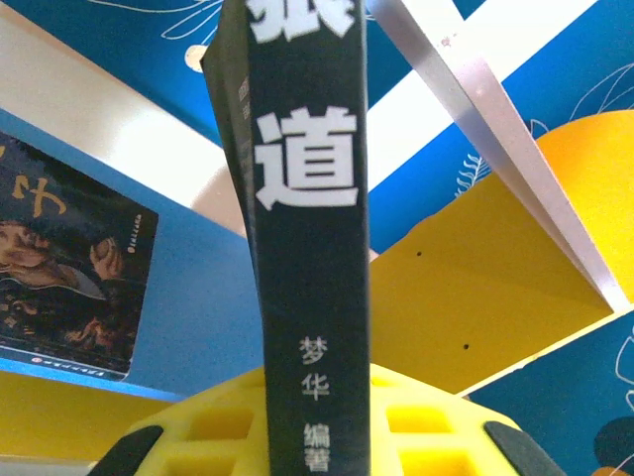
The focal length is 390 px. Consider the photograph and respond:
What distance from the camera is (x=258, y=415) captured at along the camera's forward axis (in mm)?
69

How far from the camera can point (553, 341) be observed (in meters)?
0.33

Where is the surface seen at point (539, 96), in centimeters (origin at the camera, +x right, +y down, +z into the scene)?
(36.0, -22.8, 62.6)

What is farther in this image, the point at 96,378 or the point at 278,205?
the point at 96,378

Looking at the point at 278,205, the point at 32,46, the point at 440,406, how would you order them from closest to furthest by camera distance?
the point at 278,205 → the point at 440,406 → the point at 32,46

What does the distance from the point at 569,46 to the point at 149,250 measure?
645 mm

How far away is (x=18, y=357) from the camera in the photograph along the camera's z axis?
20.5 cm

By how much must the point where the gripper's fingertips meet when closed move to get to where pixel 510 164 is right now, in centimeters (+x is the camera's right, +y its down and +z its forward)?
(9.2, -7.0, 9.4)

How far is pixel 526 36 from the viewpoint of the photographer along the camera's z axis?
1.796 feet

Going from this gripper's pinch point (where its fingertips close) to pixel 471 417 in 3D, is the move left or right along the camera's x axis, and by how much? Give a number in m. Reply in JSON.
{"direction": "right", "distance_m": 0.024}

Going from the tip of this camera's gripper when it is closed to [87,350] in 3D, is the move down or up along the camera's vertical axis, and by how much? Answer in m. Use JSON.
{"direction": "down", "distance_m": 0.032}

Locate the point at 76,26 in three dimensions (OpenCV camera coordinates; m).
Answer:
(-0.275, -0.241, 0.441)

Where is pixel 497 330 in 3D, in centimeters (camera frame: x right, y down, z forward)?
(17.2, 8.9, 36.9)

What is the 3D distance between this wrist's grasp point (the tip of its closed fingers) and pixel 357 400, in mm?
45

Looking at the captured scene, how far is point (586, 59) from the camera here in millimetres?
594

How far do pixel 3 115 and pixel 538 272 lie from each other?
1.540 ft

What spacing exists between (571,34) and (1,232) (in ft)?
2.33

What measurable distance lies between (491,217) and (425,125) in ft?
0.85

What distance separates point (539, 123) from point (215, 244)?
1.952ft

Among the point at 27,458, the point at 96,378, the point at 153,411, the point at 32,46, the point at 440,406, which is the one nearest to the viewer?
the point at 440,406

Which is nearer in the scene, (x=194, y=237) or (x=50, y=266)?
(x=50, y=266)

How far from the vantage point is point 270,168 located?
0.154 feet

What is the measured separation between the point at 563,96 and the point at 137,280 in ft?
2.27

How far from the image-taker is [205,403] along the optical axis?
7.1 centimetres

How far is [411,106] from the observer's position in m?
0.60

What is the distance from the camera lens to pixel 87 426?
1.098ft

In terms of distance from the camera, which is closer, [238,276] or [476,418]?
[476,418]
